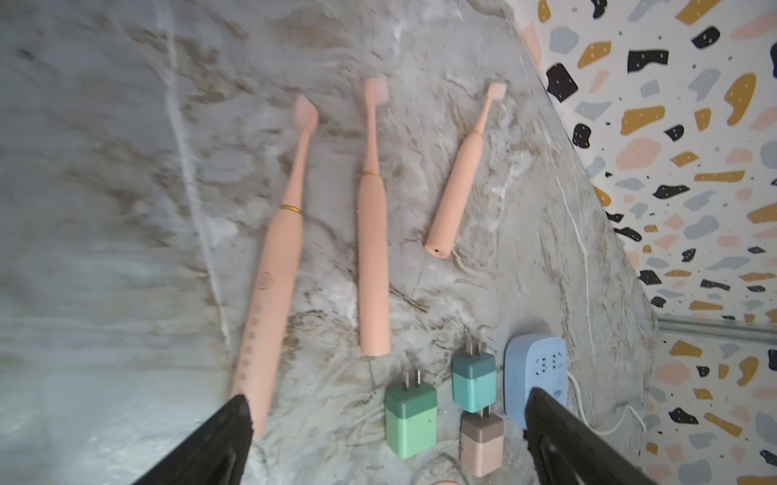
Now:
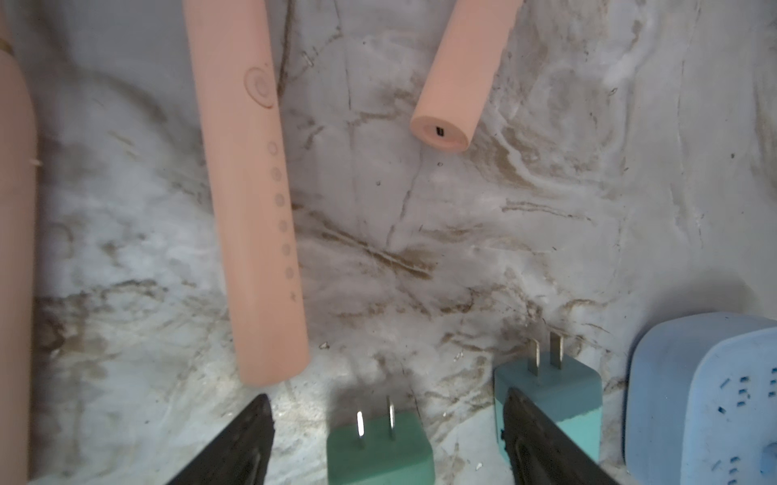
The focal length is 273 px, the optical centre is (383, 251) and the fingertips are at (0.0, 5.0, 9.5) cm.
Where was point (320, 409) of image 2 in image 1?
[382, 378]
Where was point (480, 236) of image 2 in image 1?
[446, 293]
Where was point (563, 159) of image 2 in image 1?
[476, 261]
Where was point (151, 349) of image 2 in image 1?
[316, 344]
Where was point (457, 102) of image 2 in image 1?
[444, 241]
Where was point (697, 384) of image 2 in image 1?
[528, 361]
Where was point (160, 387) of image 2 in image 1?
[317, 365]
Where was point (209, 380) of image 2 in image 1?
[337, 361]
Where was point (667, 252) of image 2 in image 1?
[515, 304]
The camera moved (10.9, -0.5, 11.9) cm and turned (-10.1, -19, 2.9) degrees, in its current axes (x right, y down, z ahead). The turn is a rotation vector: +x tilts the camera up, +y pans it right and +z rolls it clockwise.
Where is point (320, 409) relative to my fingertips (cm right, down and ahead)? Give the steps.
Match in image 1: (382, 378)
Lens distortion: small
Without the rotation = (382, 378) rotated by (10.1, 19, -2.9) degrees = (478, 326)
Shift in x = 478 - 320 = 158 px
Pixels from centre = 478 - 383 = 95 px
Depth = (focal length · move right - pixels from centre · move ahead) / shift = (273 · 10.9 - 95 · 11.9) / 158 = (2975.7 - 1130.5) / 158 = 1845.2 / 158 = 11.7 cm
Right of the camera ≈ -2.7 cm
Down from the camera ≈ 6.3 cm
Offset = (right, down, depth) - fingertips = (-2.7, 6.3, 11.7) - (0.0, 5.0, 9.5) = (-2.7, 1.3, 2.2) cm
Between the fingers? no
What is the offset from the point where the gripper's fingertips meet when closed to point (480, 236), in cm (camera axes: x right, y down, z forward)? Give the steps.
Match in image 1: (446, 293)
Lens distortion: small
Without the rotation = (446, 293) rotated by (10.1, 19, -2.9) degrees = (553, 241)
Shift in x = 553 - 480 = 73 px
Pixels from centre = 553 - 383 = 170 px
Depth = (focal length · move right - pixels from centre · move ahead) / shift = (273 · 10.9 - 170 · 11.9) / 73 = (2975.7 - 2023) / 73 = 952.7 / 73 = 13.1 cm
Right of the camera = (x - centre x) · depth / focal length = (480 - 383) · 13.1 / 273 = 4.7 cm
Down from the camera = (y - centre y) · depth / focal length = (236 - 251) · 13.1 / 273 = -0.7 cm
Offset = (right, down, depth) - fingertips = (4.7, -0.7, 13.1) - (0.0, 5.0, 9.5) = (4.7, -5.7, 3.6) cm
Between the fingers? no
